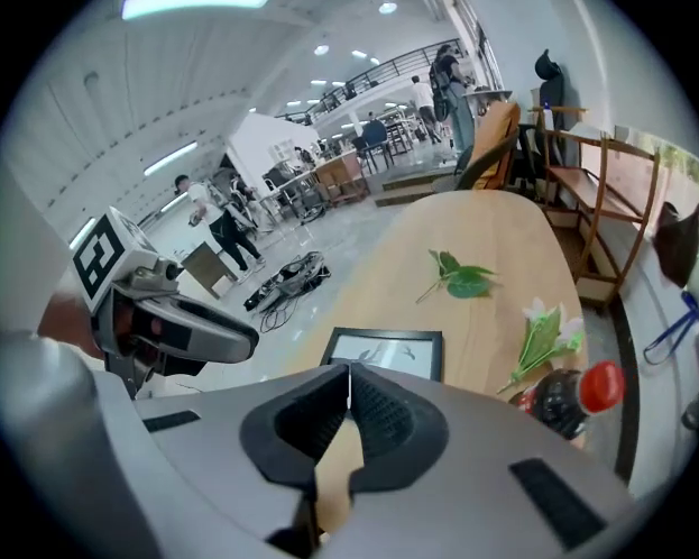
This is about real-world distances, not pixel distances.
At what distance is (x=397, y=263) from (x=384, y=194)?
6.520 ft

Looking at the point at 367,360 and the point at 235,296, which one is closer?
the point at 367,360

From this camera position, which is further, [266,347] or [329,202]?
[329,202]

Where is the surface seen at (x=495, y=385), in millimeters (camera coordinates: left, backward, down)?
(-194, -163, 141)

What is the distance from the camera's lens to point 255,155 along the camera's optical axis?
3.484 meters

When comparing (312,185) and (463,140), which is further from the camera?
(312,185)

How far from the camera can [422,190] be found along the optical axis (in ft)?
5.665

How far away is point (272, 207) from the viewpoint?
151.13 inches

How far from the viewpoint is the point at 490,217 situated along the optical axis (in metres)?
0.401

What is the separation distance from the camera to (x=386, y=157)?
2479 mm

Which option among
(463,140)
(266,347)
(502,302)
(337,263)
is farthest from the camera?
(463,140)

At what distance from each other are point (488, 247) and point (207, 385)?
6.290 ft

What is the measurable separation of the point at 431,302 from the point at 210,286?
2839 mm

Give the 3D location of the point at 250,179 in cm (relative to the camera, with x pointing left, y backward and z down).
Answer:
(249.8, -360.6, -254.7)

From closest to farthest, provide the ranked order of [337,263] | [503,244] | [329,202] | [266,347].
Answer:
[503,244]
[266,347]
[337,263]
[329,202]

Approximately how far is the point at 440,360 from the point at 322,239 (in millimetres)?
1962

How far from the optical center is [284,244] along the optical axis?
260.5 cm

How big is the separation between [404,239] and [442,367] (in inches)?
14.57

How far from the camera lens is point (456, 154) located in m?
1.850

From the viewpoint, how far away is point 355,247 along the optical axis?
61.26 inches

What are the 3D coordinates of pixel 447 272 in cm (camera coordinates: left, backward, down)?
(-19.9, -32.0, -1.5)

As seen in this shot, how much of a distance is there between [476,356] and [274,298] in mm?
1411

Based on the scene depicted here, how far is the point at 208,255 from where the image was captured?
1995 mm
